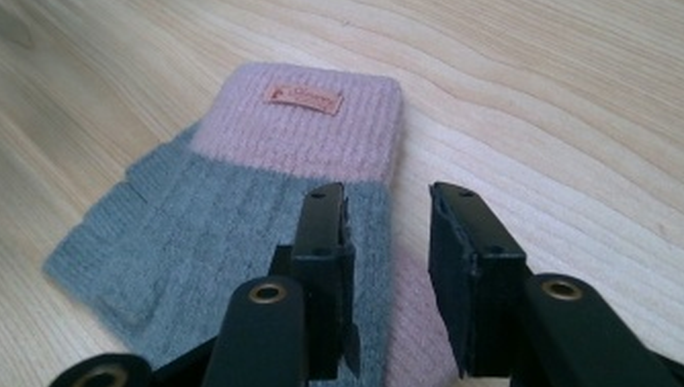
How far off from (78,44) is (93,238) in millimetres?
122

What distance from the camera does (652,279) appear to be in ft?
0.518

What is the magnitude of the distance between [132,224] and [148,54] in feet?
0.325

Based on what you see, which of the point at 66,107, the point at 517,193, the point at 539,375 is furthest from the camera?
the point at 66,107

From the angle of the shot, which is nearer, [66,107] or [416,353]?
[416,353]

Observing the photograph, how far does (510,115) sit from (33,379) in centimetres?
21.7

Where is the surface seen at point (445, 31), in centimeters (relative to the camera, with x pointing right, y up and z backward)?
(5.1, 7.9, -21.6)

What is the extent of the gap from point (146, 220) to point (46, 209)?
54 millimetres

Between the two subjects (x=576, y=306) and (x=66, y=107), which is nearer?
(x=576, y=306)

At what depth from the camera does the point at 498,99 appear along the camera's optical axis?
19.7 cm

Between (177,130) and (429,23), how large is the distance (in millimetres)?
133

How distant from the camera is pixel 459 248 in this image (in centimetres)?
7.8

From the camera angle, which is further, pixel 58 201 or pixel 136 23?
pixel 136 23

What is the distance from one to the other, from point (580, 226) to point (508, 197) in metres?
0.028

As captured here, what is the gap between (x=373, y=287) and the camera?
0.157m

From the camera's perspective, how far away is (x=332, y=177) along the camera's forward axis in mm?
178

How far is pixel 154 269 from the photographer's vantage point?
174mm

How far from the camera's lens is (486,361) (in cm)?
7.4

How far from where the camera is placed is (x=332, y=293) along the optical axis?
0.242 feet

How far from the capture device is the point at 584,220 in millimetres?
170

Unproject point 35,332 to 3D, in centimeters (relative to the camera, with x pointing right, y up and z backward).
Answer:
(-11.9, -5.4, -17.6)

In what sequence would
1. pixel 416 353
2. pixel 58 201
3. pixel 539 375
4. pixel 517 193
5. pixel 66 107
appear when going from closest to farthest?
pixel 539 375
pixel 416 353
pixel 517 193
pixel 58 201
pixel 66 107

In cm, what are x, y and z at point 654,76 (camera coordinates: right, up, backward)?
(13.9, 5.2, -19.2)
